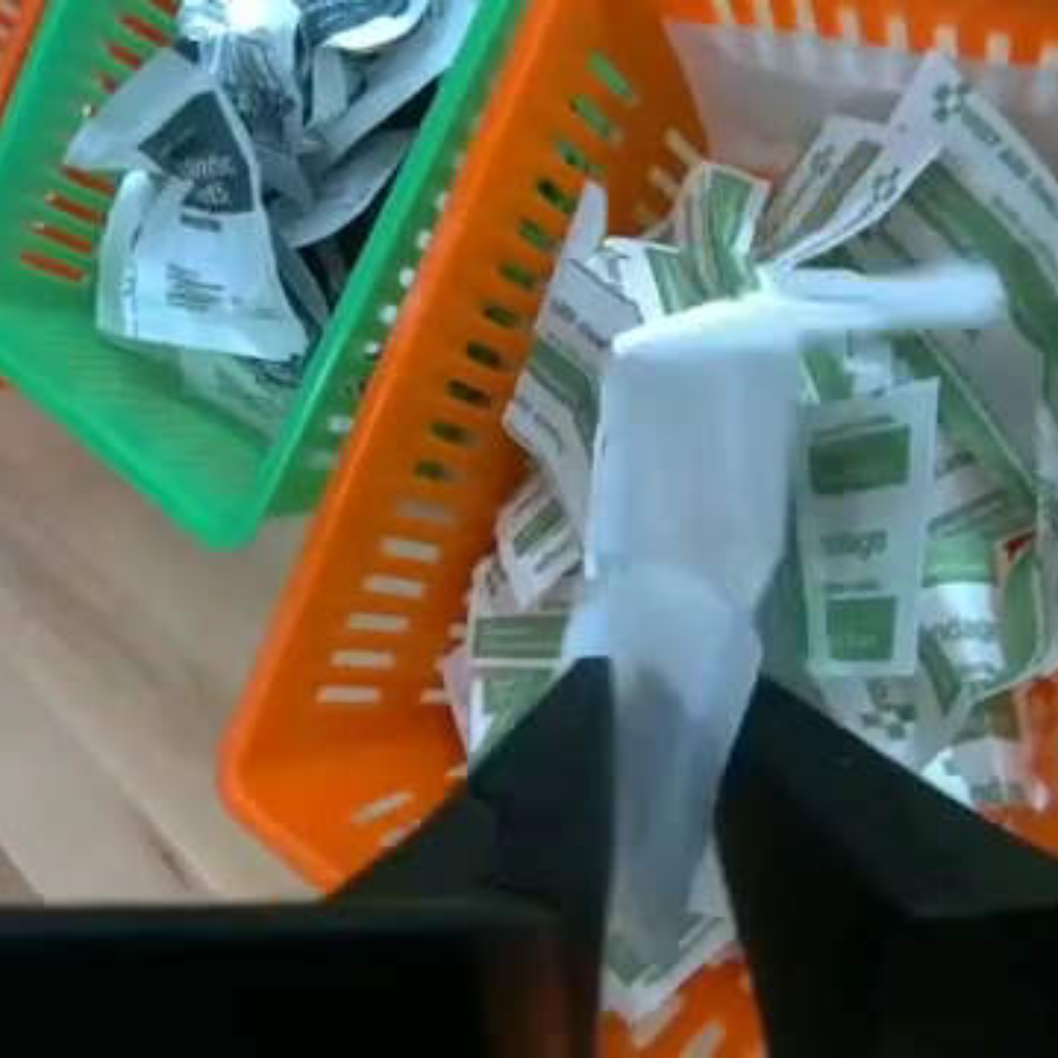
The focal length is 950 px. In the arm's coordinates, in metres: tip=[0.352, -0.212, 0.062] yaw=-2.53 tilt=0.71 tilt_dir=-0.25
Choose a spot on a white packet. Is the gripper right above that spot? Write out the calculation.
White packet: pixel (692, 545)
Going straight down, the gripper lands at: (672, 689)
Error right in the image ≈ 0.005 m
Error up in the image ≈ 0.016 m
Image right, in the arm's axes = (cos(yaw), sin(yaw)) = (cos(-2.53), sin(-2.53)) = (-0.819, -0.574)
Image up, in the arm's axes = (-sin(yaw), cos(yaw)) = (0.574, -0.819)
Move = error right · image right + error up · image up = 0.005 · (-0.819, -0.574) + 0.016 · (0.574, -0.819) = (0.005, -0.016) m
Target = tip + move = (0.352, -0.212) + (0.005, -0.016) = (0.357, -0.228) m
Distance to move = √(0.005² + (-0.016)²) = 0.017 m
Lined up (within 0.02 m)? 0.017 < 0.02, so yes
